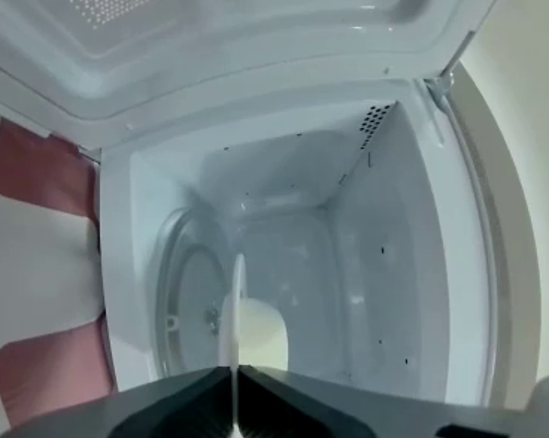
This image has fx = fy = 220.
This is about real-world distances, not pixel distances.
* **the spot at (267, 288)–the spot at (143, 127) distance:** 30.3 cm.
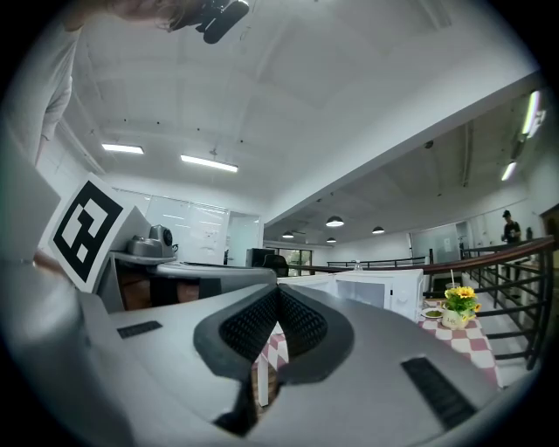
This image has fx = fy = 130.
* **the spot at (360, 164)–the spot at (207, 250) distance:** 369.0 cm.
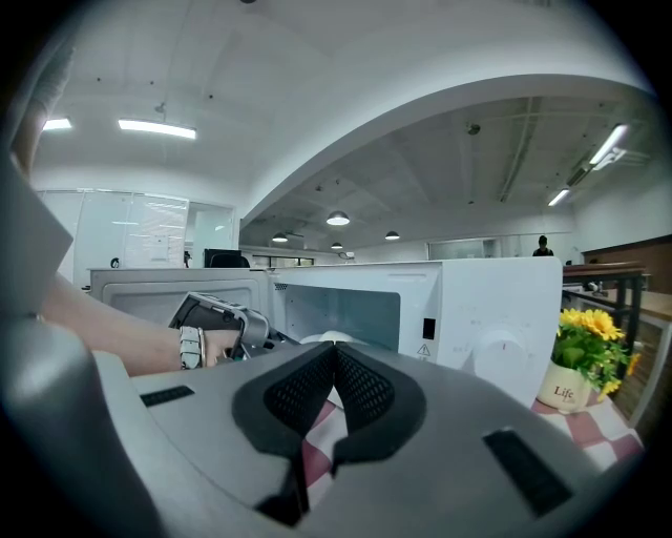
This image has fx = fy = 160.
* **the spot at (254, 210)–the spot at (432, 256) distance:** 626.4 cm.
